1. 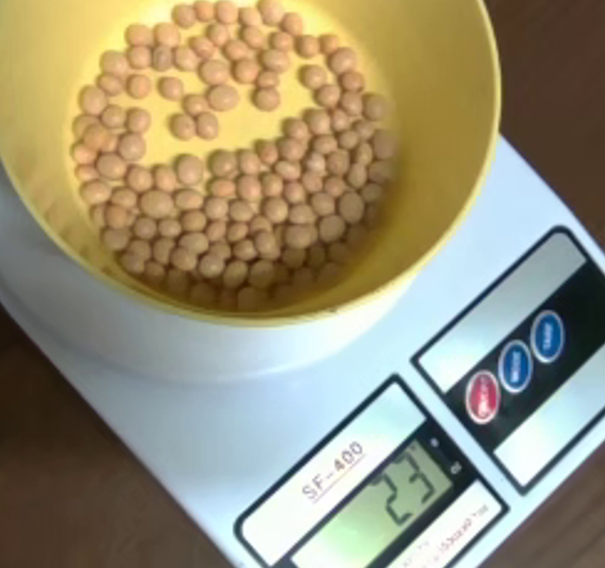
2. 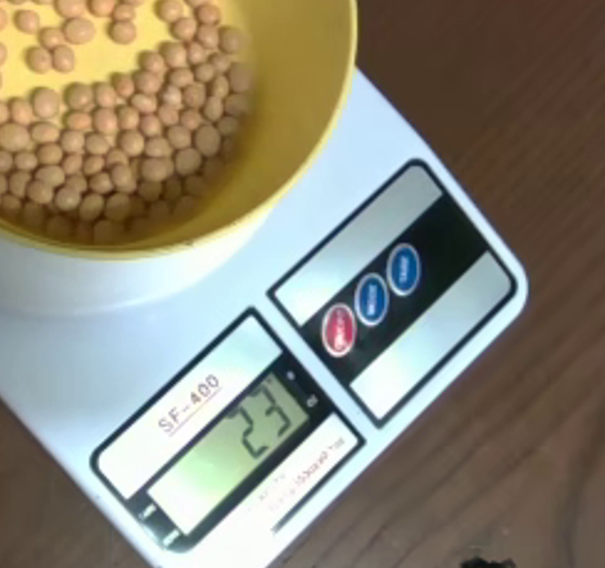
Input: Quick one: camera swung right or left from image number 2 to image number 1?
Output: Left.
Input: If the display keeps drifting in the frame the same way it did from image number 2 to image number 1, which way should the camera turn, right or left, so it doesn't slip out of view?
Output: Right.
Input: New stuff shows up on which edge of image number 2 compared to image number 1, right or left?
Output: Right.
